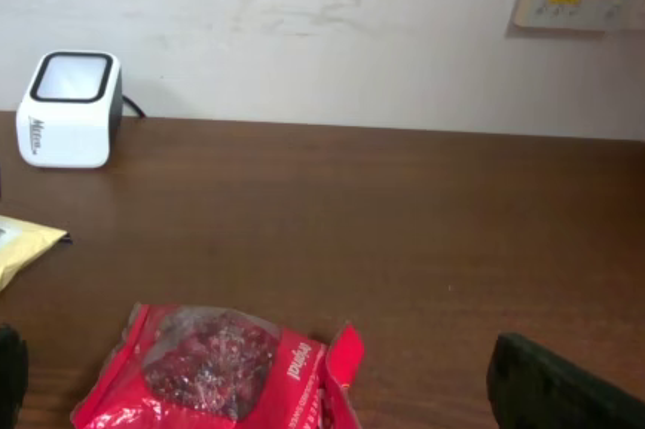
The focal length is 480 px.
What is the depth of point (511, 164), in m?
0.57
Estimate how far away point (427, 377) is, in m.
0.29
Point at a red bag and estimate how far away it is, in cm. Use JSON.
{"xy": [208, 382], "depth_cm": 24.5}
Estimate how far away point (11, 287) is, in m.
0.34
